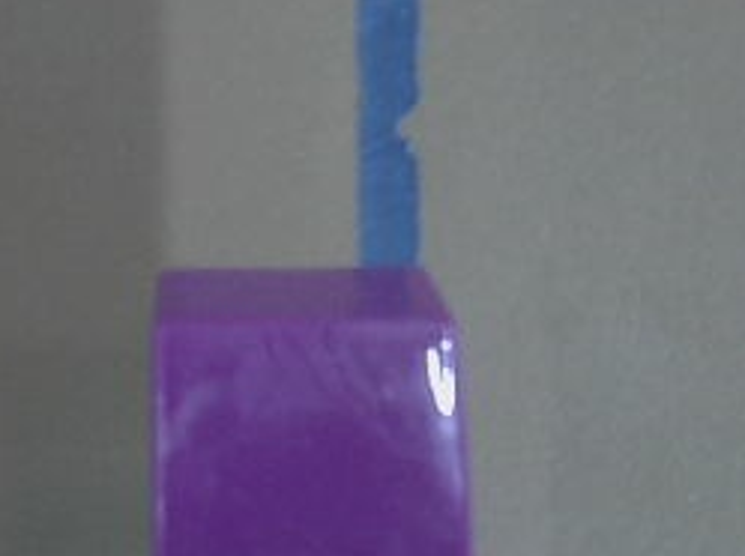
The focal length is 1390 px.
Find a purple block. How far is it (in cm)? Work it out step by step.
Position in the image: (312, 461)
Edges: (158, 546), (469, 544)
Apparent size = √((469 - 158)² + (546 - 544)²) = 311 px
Real size ≈ 3.1 cm
Depth = focal length · real size / apparent size = 1390 · 3.1 / 311 = 13.9 cm
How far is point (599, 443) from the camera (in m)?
0.231
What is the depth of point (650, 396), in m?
0.230
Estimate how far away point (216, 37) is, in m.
0.213
